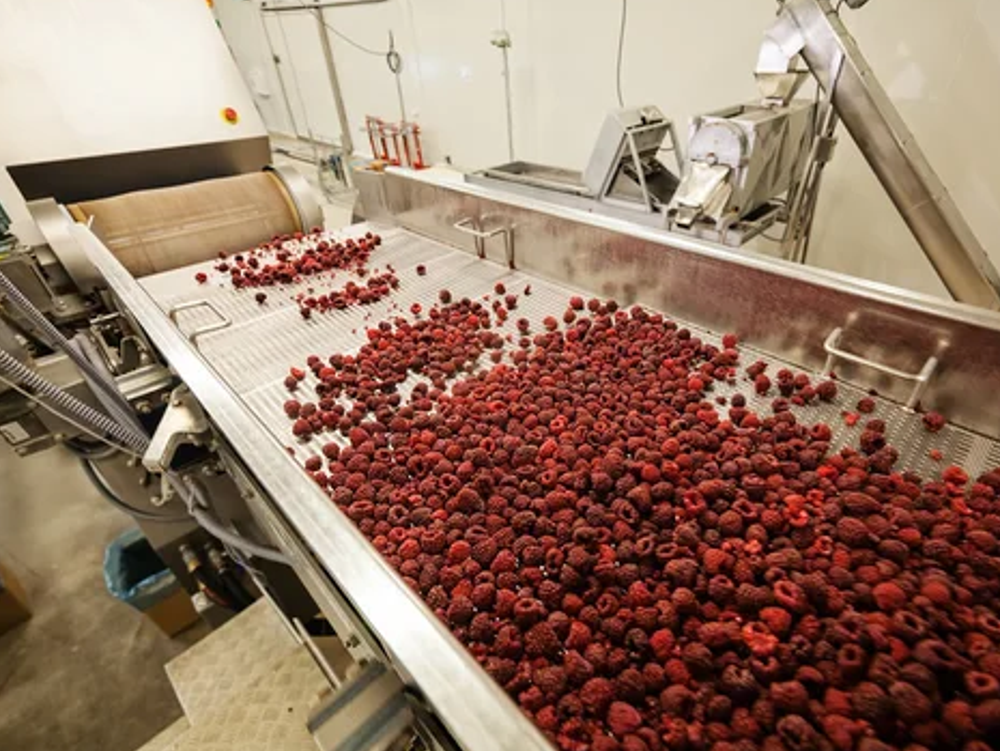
Looking through the camera, the metal handle on trough near x=878, y=366 is about 27.1 inches away.
